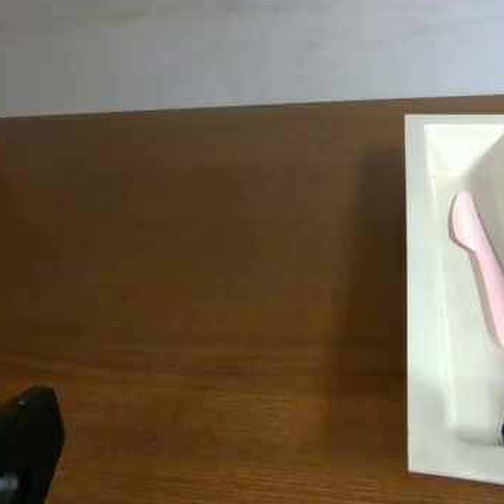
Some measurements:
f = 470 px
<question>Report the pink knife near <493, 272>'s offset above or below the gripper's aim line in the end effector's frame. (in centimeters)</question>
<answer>9.5 centimetres down</answer>
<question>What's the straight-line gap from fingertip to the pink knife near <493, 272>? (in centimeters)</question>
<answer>around 28.5 centimetres</answer>
